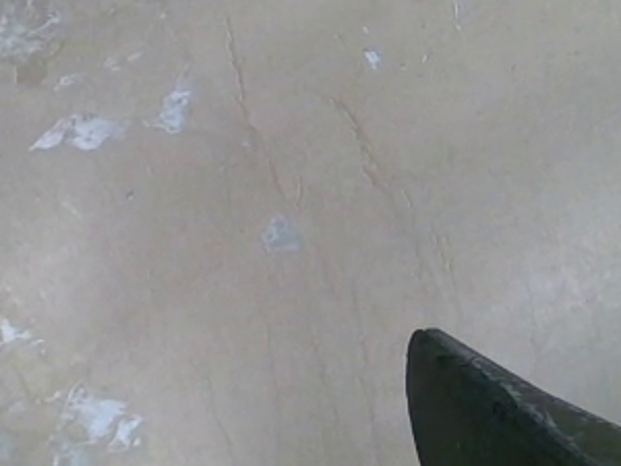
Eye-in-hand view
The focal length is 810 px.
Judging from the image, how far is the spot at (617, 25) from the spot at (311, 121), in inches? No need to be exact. Around 6 inches.
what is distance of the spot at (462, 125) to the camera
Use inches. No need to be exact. Around 14 inches.
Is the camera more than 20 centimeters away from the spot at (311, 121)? Yes.
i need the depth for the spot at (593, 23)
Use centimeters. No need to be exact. Around 36 centimeters.
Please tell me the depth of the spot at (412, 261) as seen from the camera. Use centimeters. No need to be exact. Around 36 centimeters.
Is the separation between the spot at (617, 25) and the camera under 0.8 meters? Yes.
